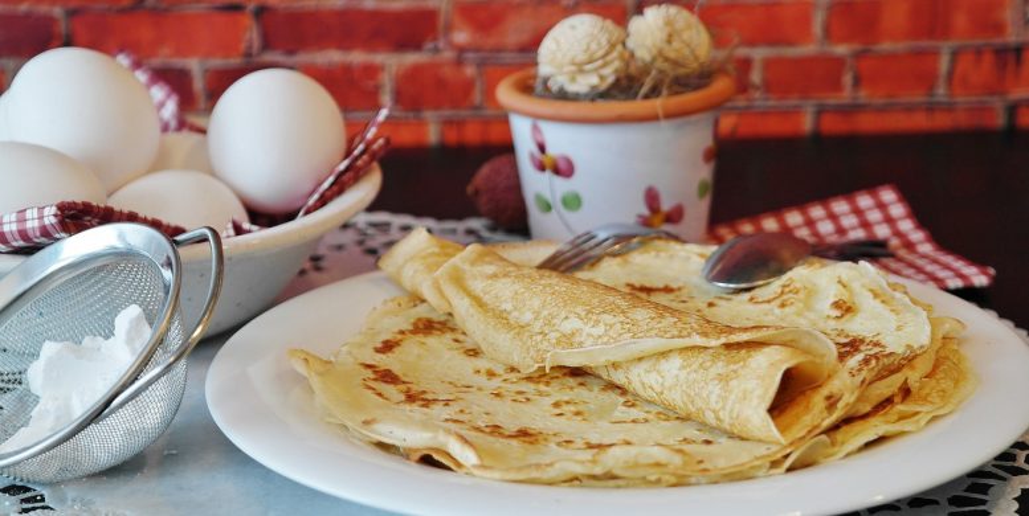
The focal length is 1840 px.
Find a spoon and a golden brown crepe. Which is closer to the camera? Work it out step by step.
Spoon: at (775, 257), depth ≈ 66.4 cm
Golden brown crepe: at (608, 420), depth ≈ 56.0 cm
Comparison: 56.0 < 66.4
Closer to the camera: golden brown crepe
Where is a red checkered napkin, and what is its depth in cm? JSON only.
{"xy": [870, 224], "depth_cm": 79.3}
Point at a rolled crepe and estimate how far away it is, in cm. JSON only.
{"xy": [621, 338], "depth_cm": 56.8}
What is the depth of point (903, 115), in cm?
103.8
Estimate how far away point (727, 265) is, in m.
0.652
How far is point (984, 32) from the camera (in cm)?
102.5
